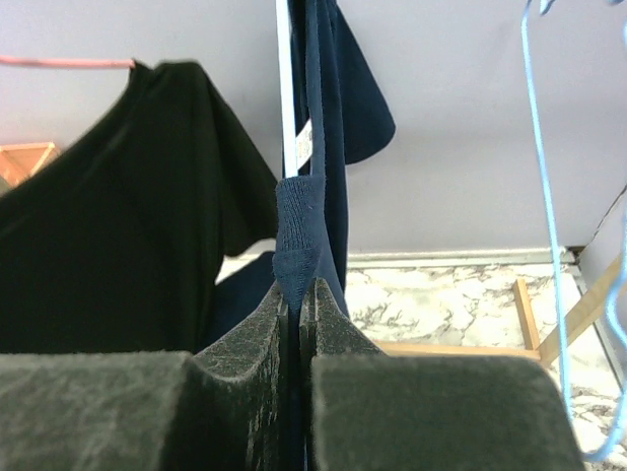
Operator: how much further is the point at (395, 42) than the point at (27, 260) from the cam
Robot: 5.6 in.
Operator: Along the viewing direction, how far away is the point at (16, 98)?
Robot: 20.4 in.
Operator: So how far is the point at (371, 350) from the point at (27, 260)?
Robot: 12.3 in.
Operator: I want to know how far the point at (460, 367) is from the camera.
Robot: 1.3 in.
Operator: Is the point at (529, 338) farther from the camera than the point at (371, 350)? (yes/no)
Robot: Yes.
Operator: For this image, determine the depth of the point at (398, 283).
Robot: 27.2 in.
